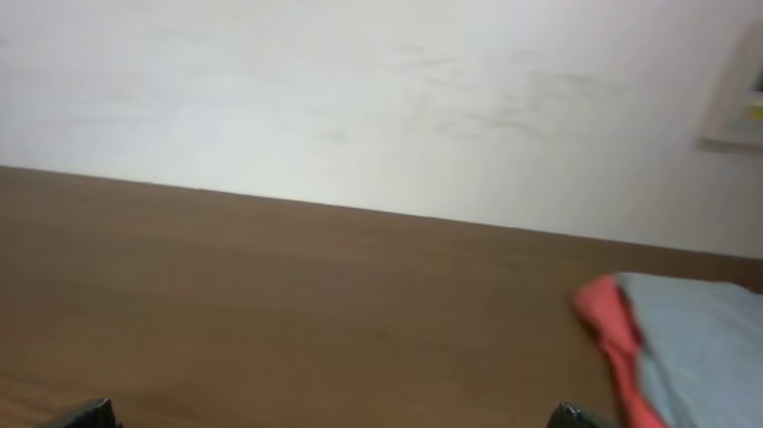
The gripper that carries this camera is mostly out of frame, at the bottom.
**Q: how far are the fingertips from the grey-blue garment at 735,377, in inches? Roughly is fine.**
15

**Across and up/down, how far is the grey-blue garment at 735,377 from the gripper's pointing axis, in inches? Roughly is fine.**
12 to the right; 6 down

